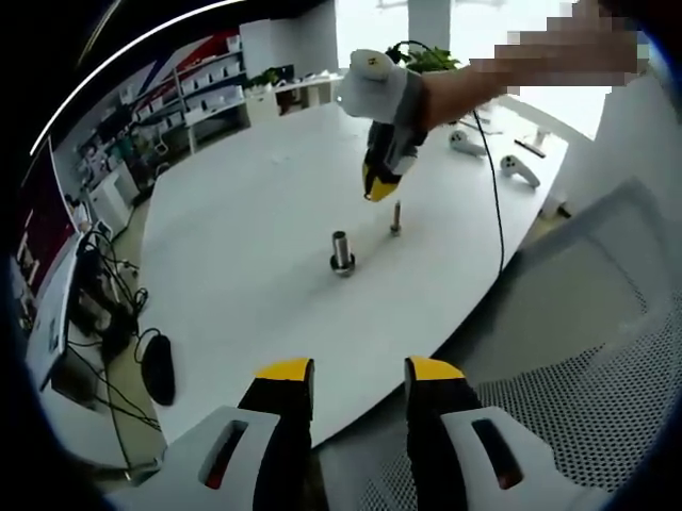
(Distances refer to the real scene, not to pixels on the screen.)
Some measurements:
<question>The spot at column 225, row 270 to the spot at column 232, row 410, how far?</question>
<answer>approx. 13.0 inches</answer>
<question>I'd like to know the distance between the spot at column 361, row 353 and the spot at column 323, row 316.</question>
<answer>approx. 2.7 inches</answer>
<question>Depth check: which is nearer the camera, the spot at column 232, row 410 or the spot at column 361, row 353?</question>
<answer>the spot at column 232, row 410</answer>
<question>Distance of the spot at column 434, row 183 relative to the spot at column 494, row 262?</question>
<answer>approx. 9.2 inches</answer>
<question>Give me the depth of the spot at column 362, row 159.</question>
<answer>approx. 21.6 inches</answer>
